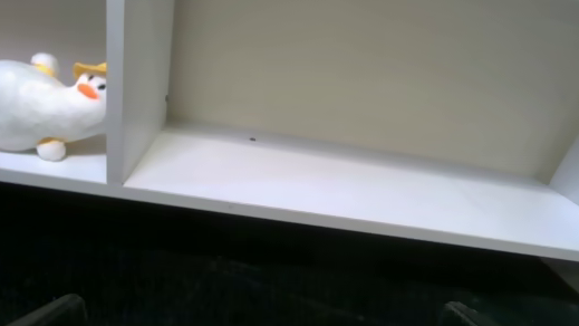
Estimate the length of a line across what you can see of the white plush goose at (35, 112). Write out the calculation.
Actual size ≈ 9.1 cm
Opposite edges: (28, 149), (48, 54)
Size in the image = √((48 - 28)² + (149 - 54)²) = 97 px
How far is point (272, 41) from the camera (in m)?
0.445
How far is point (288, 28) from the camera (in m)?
0.439
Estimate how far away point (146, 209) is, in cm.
43.9
